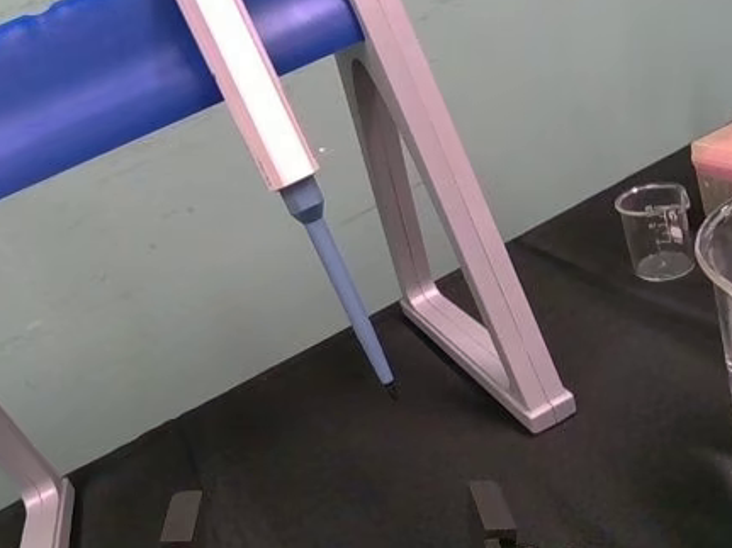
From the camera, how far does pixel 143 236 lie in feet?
2.169

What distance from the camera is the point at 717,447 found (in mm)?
279

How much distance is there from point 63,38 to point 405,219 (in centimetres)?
19.7

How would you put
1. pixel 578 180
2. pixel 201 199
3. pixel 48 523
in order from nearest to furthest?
pixel 48 523, pixel 201 199, pixel 578 180

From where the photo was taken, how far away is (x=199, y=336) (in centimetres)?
72.1

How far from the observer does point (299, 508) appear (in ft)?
1.085

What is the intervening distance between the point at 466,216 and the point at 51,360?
0.532m

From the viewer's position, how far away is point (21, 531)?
1.227 feet

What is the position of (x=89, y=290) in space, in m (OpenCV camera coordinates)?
(-0.279, 0.017, 0.661)

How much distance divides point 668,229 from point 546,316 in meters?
0.078

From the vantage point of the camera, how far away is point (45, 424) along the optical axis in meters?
0.690

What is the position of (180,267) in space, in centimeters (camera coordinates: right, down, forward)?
(-19.2, -0.7, 68.8)

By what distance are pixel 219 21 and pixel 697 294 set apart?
273 mm

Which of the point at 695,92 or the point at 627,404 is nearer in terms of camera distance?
the point at 627,404

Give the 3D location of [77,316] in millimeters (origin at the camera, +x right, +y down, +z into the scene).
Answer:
(-293, 43, 664)

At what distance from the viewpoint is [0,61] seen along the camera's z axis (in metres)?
0.260

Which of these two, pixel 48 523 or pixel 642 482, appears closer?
pixel 642 482

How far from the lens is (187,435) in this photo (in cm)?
41.4

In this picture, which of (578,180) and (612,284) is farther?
(578,180)

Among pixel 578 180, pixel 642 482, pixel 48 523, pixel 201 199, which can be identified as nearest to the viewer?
pixel 642 482

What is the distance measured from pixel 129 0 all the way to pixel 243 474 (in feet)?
0.802

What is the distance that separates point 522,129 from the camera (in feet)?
2.601

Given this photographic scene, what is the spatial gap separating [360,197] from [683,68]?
1.511 feet
